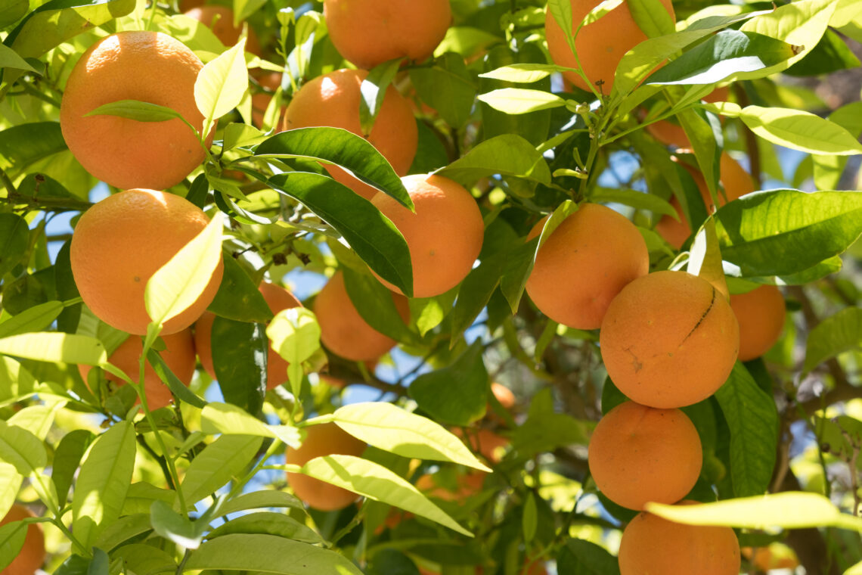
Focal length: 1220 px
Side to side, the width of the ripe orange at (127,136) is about 7.1 cm.
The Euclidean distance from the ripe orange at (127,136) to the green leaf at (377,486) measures 22.9 cm.
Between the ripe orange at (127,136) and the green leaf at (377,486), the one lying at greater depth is the ripe orange.
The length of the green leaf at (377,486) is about 7.8 cm.
